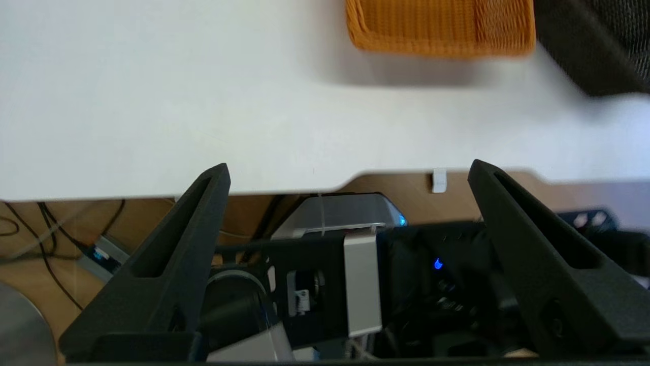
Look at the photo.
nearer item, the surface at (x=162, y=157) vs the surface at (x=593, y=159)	surface at (x=162, y=157)
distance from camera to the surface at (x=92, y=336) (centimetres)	6.1
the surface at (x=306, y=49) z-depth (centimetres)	46.6
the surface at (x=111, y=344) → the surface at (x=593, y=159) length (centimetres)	82.9
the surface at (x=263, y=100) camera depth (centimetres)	44.2
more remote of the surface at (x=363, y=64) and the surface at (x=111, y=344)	surface at (x=363, y=64)
